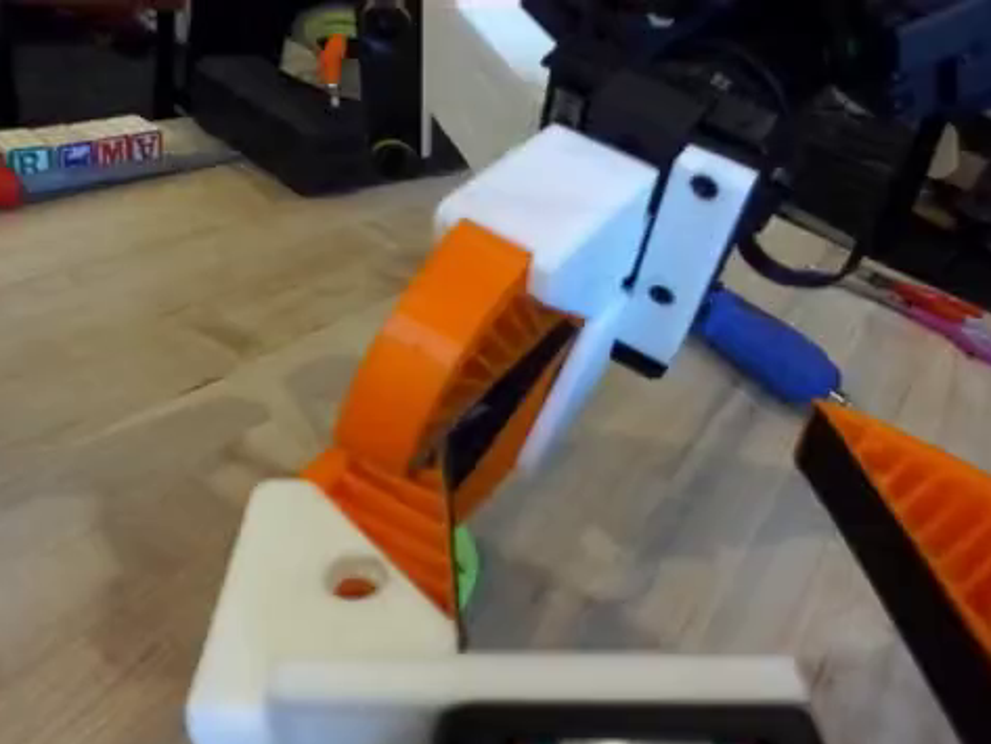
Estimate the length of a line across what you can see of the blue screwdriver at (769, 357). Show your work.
True span ≈ 4.7 cm
Edge pixels: (753, 381), (791, 328)
Span in the image = √((791 - 753)² + (381 - 328)²) = 65 px
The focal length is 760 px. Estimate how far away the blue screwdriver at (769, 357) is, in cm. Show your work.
Depth = focal length · true span / span in the image = 760 · 4.7 / 65 = 55.0 cm
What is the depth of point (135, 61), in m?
2.948
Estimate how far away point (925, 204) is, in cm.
168.8
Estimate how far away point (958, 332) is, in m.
0.736
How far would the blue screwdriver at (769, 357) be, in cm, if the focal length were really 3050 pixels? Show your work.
Depth = focal length · true span / span in the image = 3050 · 4.7 / 65 = 220.5 cm
